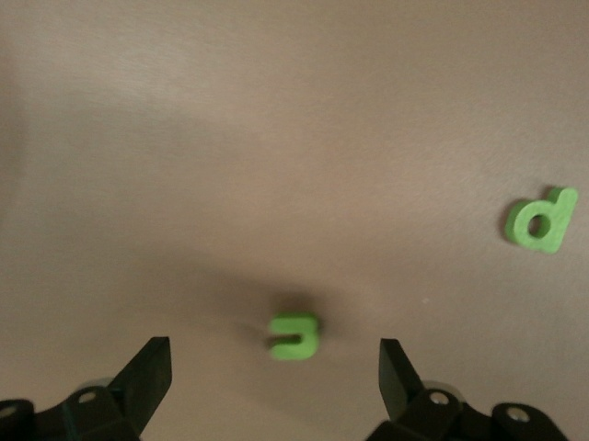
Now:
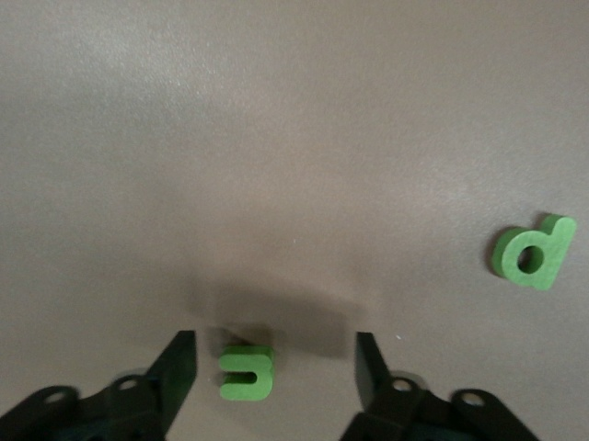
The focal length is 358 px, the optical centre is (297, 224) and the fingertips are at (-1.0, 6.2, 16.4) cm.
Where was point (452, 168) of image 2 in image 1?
[466, 150]
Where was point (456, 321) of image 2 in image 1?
[476, 284]
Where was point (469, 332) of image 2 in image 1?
[488, 293]
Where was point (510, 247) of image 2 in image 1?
[520, 216]
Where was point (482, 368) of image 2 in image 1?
[502, 326]
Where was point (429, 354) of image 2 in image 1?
[452, 315]
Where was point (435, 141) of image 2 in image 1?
[451, 127]
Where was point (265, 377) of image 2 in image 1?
[311, 337]
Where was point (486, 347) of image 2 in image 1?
[503, 307]
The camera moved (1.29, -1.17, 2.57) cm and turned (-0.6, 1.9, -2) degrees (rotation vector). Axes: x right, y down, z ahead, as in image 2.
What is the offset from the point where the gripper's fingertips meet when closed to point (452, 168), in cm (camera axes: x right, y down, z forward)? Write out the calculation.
Match in image 1: (466, 150)
Lens distortion: small
Corrected for the turn = (466, 150) rotated by (0.6, -1.9, 2) degrees = (455, 153)
Parallax in y = 153 − 168 = -15 px
Pixels from centre = 153 − 224 = -71 px
Depth = (focal length × move down − pixels from centre × move ahead) / parallax = (358 × (-1.17) − (-71) × 2.57) / (-15) = (-418.86 − (-182.47)) / (-15) = -236.39 / (-15) = 15.8 cm
Right of the camera = (x − centre x) × depth / focal length = (452 − 297) × 15.8 / 358 = 6.8 cm
Down from the camera = (y − centre y) × depth / focal length = (168 − 224) × 15.8 / 358 = -2.5 cm
From the fingertips = (right, down, depth) − fingertips = (6.8, -2.5, 15.8) − (-1.0, 6.2, 16.4) = (7.8, -8.7, -0.6) cm
Between the fingers? no
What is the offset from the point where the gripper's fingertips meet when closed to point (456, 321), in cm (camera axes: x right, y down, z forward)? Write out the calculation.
Match in image 1: (476, 284)
Lens distortion: small
Corrected for the turn = (476, 284) rotated by (0.6, -1.9, 2) degrees = (459, 285)
Parallax in y = 285 − 321 = -36 px
Pixels from centre = 285 − 224 = 61 px
Depth = (focal length × move down − pixels from centre × move ahead) / parallax = (358 × (-1.17) − 61 × 2.57) / (-36) = (-418.86 − 156.77) / (-36) = -575.63 / (-36) = 16.0 cm
Right of the camera = (x − centre x) × depth / focal length = (456 − 297) × 16.0 / 358 = 7.1 cm
Down from the camera = (y − centre y) × depth / focal length = (321 − 224) × 16.0 / 358 = 4.3 cm
From the fingertips = (right, down, depth) − fingertips = (7.1, 4.3, 16.0) − (-1.0, 6.2, 16.4) = (8.1, -1.9, -0.4) cm
Between the fingers? no
